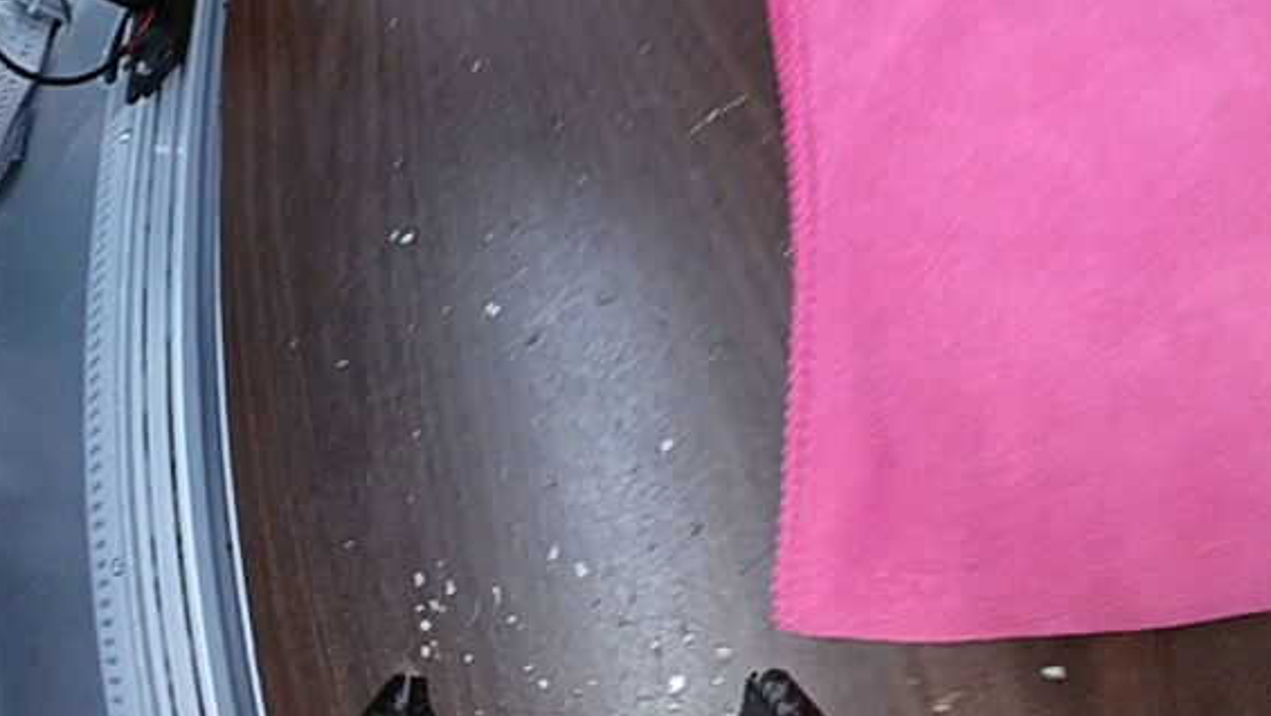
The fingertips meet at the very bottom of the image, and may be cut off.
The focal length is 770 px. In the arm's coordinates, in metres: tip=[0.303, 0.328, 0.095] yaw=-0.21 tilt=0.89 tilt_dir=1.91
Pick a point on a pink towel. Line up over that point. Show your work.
Pink towel: pixel (1031, 68)
Spot straight below the gripper: (778, 635)
Error right in the image ≈ 0.075 m
Error up in the image ≈ 0.116 m
Image right, in the arm's axes = (cos(yaw), sin(yaw)) = (cos(-0.21), sin(-0.21)) = (0.978, -0.208)
Image up, in the arm's axes = (-sin(yaw), cos(yaw)) = (0.208, 0.978)
Move = error right * image right + error up * image up = 0.075 * (0.978, -0.208) + 0.116 * (0.208, 0.978) = (0.097, 0.098) m
Target = tip + move = (0.303, 0.328) + (0.097, 0.098) = (0.400, 0.426) m
Distance to move = sqrt(0.097^2 + 0.098^2) = 0.138 m
Lined up before the move (within 0.02 m)? 0.138 >= 0.02, so no
